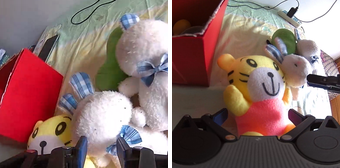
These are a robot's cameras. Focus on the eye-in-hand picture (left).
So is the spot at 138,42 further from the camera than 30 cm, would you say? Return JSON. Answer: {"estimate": false}
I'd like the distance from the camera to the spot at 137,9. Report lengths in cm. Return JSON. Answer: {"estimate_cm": 35.2}
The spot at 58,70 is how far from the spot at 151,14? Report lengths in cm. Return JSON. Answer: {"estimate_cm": 27.8}
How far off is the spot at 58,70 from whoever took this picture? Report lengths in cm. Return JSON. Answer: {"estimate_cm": 44.8}
